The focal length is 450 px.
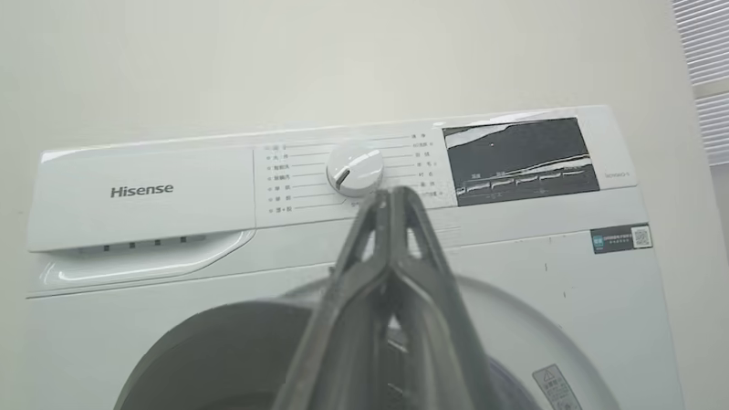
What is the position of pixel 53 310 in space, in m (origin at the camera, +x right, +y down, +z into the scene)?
(-0.267, 0.090, 0.407)

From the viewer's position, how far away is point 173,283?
420 mm

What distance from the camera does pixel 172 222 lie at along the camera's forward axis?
1.415 ft

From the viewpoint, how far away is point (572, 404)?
17.79 inches

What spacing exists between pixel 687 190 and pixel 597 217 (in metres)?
0.903

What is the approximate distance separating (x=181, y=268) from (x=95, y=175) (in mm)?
122

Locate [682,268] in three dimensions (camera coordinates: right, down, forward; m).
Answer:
(0.819, 0.165, 1.101)

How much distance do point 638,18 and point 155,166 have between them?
3.487 feet

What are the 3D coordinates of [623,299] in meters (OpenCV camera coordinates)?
(0.265, 0.098, 0.447)

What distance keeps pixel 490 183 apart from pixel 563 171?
8.3 centimetres

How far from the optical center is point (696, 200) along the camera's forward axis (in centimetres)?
112.1

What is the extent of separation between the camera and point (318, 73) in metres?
0.885

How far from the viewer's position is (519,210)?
0.453 m

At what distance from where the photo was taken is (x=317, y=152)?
1.487 ft

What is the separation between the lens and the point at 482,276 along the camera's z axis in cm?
44.0

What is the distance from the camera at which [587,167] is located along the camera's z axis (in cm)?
46.6

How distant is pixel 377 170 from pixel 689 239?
3.519 ft

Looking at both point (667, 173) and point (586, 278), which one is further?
point (667, 173)

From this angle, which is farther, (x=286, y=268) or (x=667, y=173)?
(x=667, y=173)
